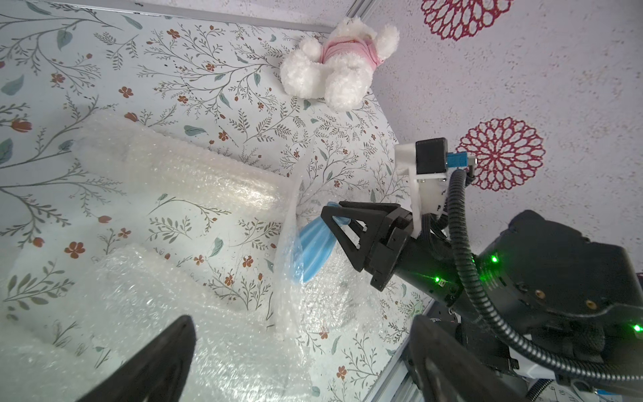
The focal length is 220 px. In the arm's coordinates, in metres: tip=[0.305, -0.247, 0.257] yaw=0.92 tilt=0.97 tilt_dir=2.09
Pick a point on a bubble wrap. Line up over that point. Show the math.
Bubble wrap: at (239, 182)
Spot straight below the gripper: (221, 309)
Error right in the picture ≈ 0.003 m
Error up in the picture ≈ 0.144 m
Picture right, in the arm's axes = (cos(yaw), sin(yaw)) = (cos(0.92), sin(0.92)) = (0.606, 0.796)
Picture up, in the arm's axes = (-sin(yaw), cos(yaw)) = (-0.796, 0.606)
Move = error right × picture right + error up × picture up = 0.003 × (0.606, 0.796) + 0.144 × (-0.796, 0.606) = (-0.113, 0.090) m
Goal = tip + move = (0.305, -0.247) + (-0.113, 0.090) = (0.192, -0.157) m
Length of the move = √((-0.113)² + 0.090²) = 0.144 m
Lined up to begin with (within 0.02 m)? 0.144 ≥ 0.02, so no
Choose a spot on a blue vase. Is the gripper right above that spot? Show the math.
Blue vase: at (318, 239)
Spot straight below the gripper: (221, 309)
Error right in the picture ≈ 0.108 m
Error up in the picture ≈ 0.079 m
Picture right, in the arm's axes = (cos(yaw), sin(yaw)) = (cos(0.92), sin(0.92)) = (0.606, 0.796)
Picture up, in the arm's axes = (-sin(yaw), cos(yaw)) = (-0.796, 0.606)
Move = error right × picture right + error up × picture up = 0.108 × (0.606, 0.796) + 0.079 × (-0.796, 0.606) = (0.003, 0.134) m
Goal = tip + move = (0.305, -0.247) + (0.003, 0.134) = (0.308, -0.113) m
Length of the move = √(0.003² + 0.134²) = 0.134 m
Lined up (within 0.02 m)? 0.134 ≥ 0.02, so no
